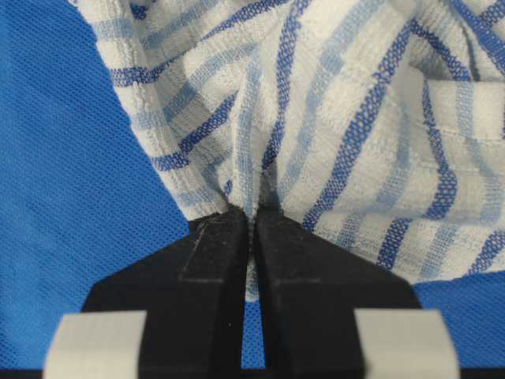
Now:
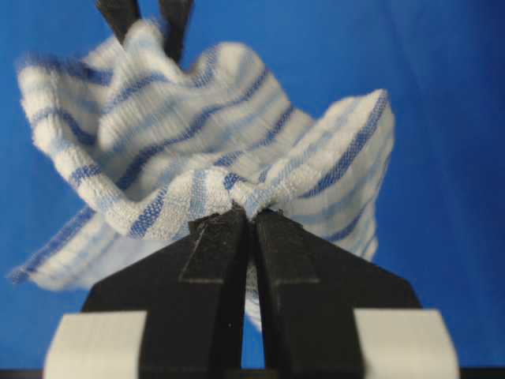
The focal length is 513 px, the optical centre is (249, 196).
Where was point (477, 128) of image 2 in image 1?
out of view
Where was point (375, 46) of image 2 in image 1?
out of view
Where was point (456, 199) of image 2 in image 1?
out of view
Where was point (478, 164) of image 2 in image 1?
out of view
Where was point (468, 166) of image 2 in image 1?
out of view
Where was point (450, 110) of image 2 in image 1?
out of view
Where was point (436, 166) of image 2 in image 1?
out of view
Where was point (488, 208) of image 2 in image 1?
out of view
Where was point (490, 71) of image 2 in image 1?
out of view
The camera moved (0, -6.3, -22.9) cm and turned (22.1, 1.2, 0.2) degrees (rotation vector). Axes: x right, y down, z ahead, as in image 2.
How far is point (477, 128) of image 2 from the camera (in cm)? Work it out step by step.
Match in image 1: out of view, so can't triangulate
Depth: about 44.7 cm
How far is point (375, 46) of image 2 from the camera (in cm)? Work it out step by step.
Match in image 1: out of view, so can't triangulate
Depth: about 48.0 cm
